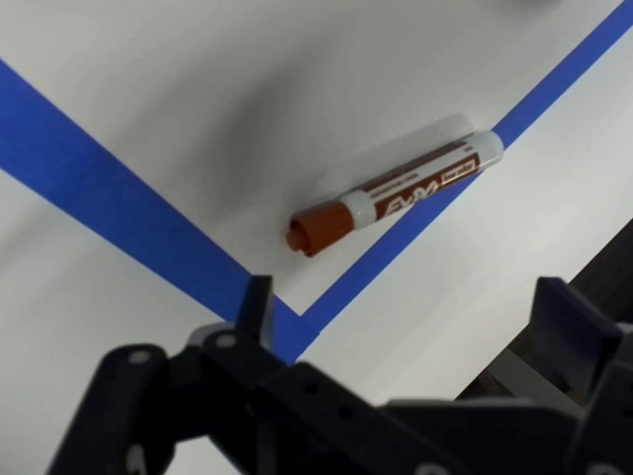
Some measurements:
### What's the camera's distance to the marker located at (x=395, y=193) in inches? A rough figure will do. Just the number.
9

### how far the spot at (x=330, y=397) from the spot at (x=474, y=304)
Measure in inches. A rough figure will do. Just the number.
11

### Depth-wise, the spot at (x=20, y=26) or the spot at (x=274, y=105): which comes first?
spot at (x=20, y=26)

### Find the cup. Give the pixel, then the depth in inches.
can't see any cup

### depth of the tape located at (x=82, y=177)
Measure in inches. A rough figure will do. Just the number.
6

